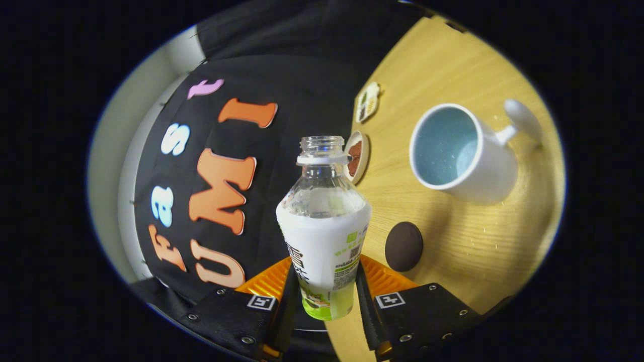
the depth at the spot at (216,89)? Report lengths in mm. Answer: 575
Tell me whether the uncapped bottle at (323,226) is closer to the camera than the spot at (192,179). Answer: Yes
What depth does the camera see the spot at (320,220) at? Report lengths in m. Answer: 0.080
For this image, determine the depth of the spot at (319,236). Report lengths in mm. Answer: 80
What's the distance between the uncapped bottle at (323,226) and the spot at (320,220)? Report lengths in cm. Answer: 0.3
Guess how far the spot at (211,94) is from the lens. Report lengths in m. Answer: 0.569
